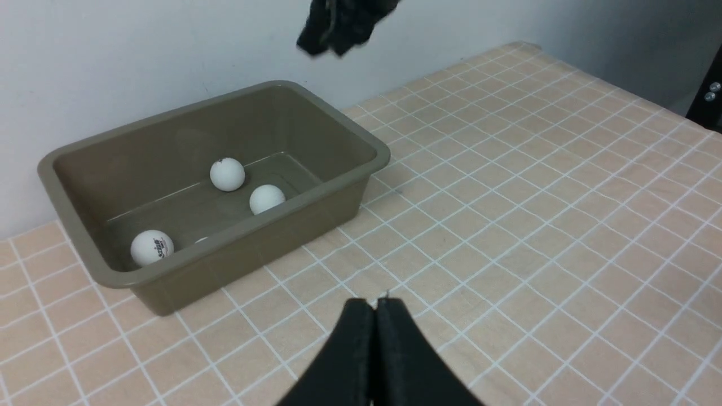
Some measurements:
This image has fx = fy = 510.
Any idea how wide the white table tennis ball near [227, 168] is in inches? 1.6 in
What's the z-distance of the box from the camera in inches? 22.7 in
